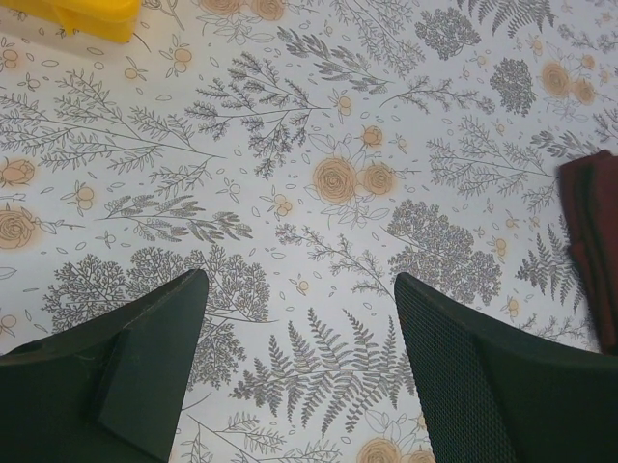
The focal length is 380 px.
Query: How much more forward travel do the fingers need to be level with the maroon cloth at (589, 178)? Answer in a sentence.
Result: The remaining forward travel before the fingers are even with the maroon cloth at (589, 178) is 8.0 inches.
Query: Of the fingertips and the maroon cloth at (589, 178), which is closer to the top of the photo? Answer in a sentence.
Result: The maroon cloth at (589, 178) is closer to the top edge than the fingertips.
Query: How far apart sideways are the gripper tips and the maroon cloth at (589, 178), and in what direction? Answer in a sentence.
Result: Laterally, the maroon cloth at (589, 178) lies away from the gripper tips by 11.3 inches right.
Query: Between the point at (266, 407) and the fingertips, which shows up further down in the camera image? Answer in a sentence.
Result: The point at (266, 407) is further down in the camera image.
